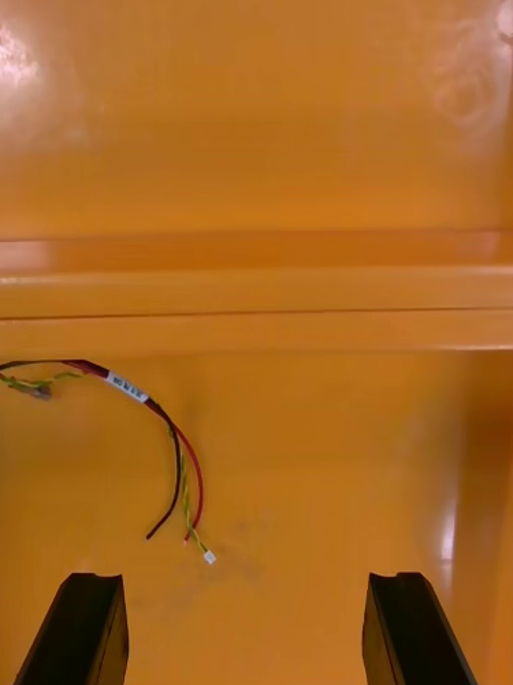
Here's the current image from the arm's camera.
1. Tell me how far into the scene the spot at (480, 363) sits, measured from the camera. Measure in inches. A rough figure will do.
Maybe 10 in.
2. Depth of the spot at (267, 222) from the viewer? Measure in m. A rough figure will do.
About 0.24 m.
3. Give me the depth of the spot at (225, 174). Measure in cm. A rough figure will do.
Roughly 23 cm from the viewpoint.
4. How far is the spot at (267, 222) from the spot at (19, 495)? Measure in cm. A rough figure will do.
That's roughly 19 cm.
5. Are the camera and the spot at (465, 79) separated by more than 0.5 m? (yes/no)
no
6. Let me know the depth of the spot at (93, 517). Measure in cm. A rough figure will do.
Somewhere near 28 cm.
